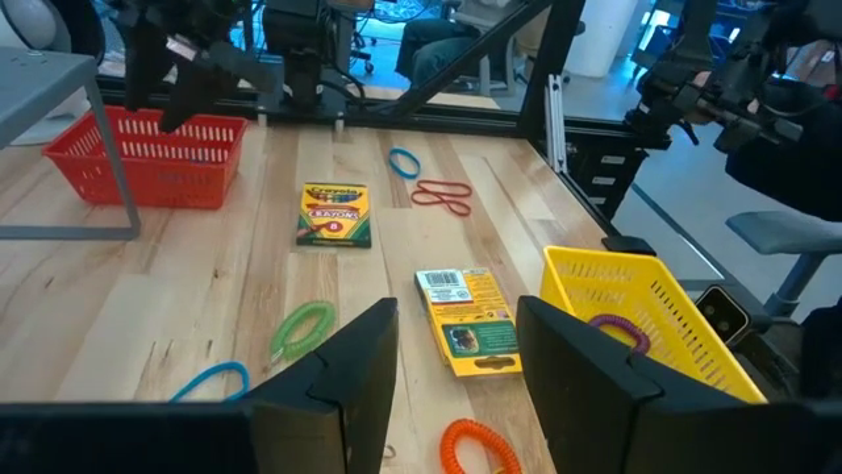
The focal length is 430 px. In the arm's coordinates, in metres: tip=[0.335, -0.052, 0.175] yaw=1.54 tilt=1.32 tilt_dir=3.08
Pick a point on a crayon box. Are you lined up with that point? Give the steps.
Crayon box: at (467, 316)
Going straight down, the gripper lands: below the picture
Offset right in the picture ≈ 0.049 m
Offset up in the picture ≈ 0.177 m
Picture right, in the arm's axes = (cos(yaw), sin(yaw)) = (cos(1.54), sin(1.54)) = (0.031, 1.000)
Picture up, in the arm's axes = (-sin(yaw), cos(yaw)) = (-1.000, 0.031)
Move = offset right × picture right + offset up × picture up = 0.049 × (0.031, 1.000) + 0.177 × (-1.000, 0.031) = (-0.175, 0.054) m
Target = tip + move = (0.335, -0.052) + (-0.175, 0.054) = (0.160, 0.002) m
Distance to move = √((-0.175)² + 0.054²) = 0.183 m
Lined up (within 0.02 m)? 0.183 ≥ 0.02, so no
